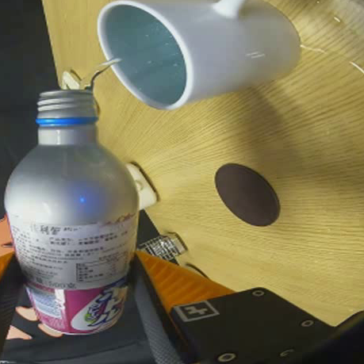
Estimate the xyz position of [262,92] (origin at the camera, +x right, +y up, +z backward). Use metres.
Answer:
(0.056, 0.059, -0.149)

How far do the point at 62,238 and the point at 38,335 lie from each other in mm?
933

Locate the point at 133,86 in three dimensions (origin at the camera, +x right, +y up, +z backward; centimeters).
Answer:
(-1.9, 4.9, -11.0)

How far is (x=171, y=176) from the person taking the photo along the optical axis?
34.4 cm

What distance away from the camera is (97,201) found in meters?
0.095

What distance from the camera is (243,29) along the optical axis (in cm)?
8.2

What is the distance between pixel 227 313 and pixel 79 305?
72 mm

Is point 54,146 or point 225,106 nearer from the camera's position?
point 54,146

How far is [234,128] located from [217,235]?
0.568 feet

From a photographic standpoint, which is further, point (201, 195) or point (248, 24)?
point (201, 195)

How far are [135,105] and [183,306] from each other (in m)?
0.282

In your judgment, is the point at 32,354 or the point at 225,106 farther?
the point at 32,354

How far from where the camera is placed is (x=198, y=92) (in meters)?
0.088

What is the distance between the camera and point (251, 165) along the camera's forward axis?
0.201 metres

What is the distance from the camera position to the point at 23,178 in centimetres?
8.9

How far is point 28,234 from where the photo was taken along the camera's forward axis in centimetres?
9.0

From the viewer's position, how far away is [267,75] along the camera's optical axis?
11.0cm
